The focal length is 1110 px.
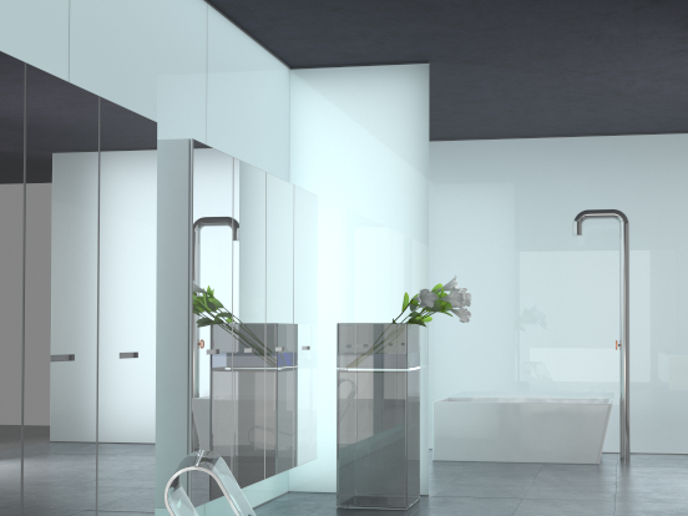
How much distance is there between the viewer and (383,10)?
8.24m

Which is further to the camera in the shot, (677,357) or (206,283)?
(677,357)

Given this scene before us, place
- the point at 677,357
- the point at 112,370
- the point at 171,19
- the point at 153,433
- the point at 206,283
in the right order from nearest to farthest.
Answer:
the point at 112,370 → the point at 153,433 → the point at 206,283 → the point at 171,19 → the point at 677,357

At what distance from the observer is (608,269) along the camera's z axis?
12.9m

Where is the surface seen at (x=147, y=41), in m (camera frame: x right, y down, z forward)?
(-1.22, -1.35, 7.11)

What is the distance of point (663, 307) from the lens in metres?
12.8

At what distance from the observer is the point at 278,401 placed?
8.25 metres

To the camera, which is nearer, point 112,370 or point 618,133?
point 112,370

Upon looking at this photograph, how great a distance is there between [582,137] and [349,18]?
5.47 m

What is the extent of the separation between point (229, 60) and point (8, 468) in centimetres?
455

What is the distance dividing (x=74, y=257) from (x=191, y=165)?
1.58 m

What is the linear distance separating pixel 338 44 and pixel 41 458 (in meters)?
5.17

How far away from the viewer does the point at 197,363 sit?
6.73 m

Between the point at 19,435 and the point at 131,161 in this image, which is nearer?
the point at 19,435

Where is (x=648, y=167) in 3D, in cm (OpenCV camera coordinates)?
(360, -107, 1291)

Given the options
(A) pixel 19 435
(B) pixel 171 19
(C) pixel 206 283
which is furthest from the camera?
(B) pixel 171 19

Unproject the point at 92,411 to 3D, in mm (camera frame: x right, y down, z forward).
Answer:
(-1214, 749, 5429)

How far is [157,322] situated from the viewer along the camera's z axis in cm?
672

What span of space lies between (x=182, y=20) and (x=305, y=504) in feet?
13.0

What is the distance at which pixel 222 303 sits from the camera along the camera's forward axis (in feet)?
23.5

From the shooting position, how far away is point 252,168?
306 inches

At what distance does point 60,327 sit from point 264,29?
4.27 meters

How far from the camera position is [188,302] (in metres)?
6.69
